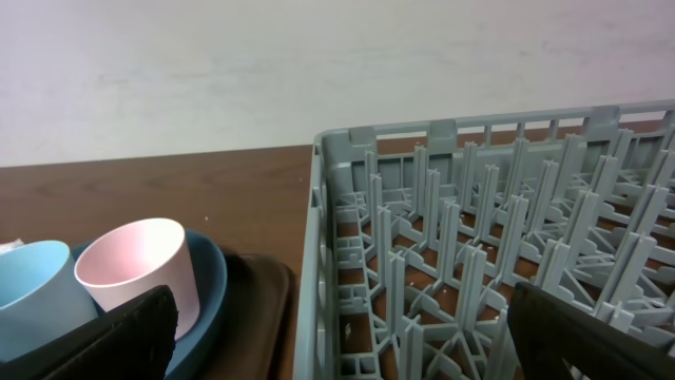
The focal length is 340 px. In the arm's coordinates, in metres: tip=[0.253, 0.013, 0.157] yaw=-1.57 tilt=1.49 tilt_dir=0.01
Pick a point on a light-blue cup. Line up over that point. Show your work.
Light-blue cup: at (45, 300)
Where the gripper would land: below the picture
Error right in the picture ≈ -0.206 m
Error up in the picture ≈ 0.096 m
Picture right, in the arm's axes = (cos(yaw), sin(yaw)) = (cos(-1.57), sin(-1.57)) = (0.001, -1.000)
Picture up, in the arm's axes = (-sin(yaw), cos(yaw)) = (1.000, 0.001)
Move = error right × picture right + error up × picture up = -0.206 × (0.001, -1.000) + 0.096 × (1.000, 0.001) = (0.096, 0.206) m
New position = tip + move = (0.253, 0.013) + (0.096, 0.206) = (0.349, 0.219) m
Length of the move = √(0.096² + 0.206²) = 0.227 m
Lined up to begin with (within 0.02 m)? 0.227 ≥ 0.02, so no
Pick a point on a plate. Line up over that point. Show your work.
Plate: at (193, 344)
Where the gripper would land: below the picture
Error right in the picture ≈ -0.109 m
Error up in the picture ≈ 0.082 m
Picture right, in the arm's axes = (cos(yaw), sin(yaw)) = (cos(-1.57), sin(-1.57)) = (0.001, -1.000)
Picture up, in the arm's axes = (-sin(yaw), cos(yaw)) = (1.000, 0.001)
Move = error right × picture right + error up × picture up = -0.109 × (0.001, -1.000) + 0.082 × (1.000, 0.001) = (0.082, 0.109) m
New position = tip + move = (0.253, 0.013) + (0.082, 0.109) = (0.335, 0.122) m
Length of the move = √(0.082² + 0.109²) = 0.136 m
Lined up to begin with (within 0.02 m)? 0.136 ≥ 0.02, so no
